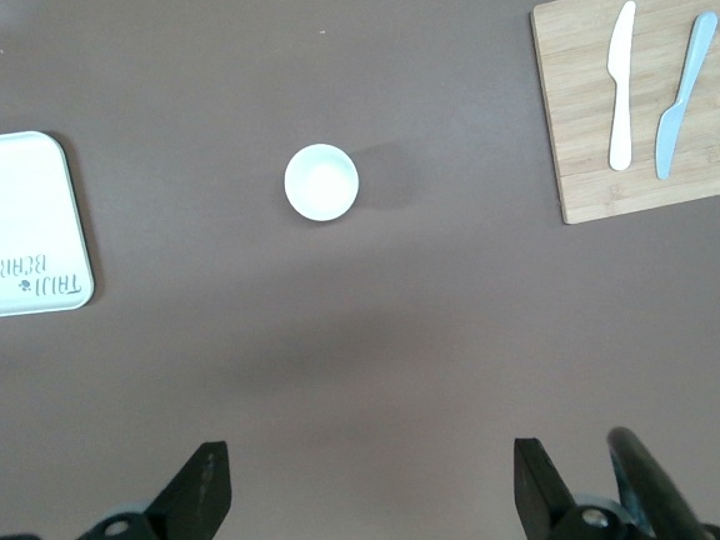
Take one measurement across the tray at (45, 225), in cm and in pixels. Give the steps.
Physical span ~ 22.1 cm
Opposite edges: (47, 135), (47, 311)
Span in pixels = 311 - 135 = 176 px
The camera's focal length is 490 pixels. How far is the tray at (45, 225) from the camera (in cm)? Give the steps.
Depth = focal length * physical span / span in pixels = 490 * 22.1 / 176 = 61.5 cm
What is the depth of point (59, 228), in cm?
59.7
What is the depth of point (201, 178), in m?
0.578
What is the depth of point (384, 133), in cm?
55.6
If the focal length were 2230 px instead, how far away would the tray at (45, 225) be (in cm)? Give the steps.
Depth = focal length * physical span / span in pixels = 2230 * 22.1 / 176 = 280.0 cm
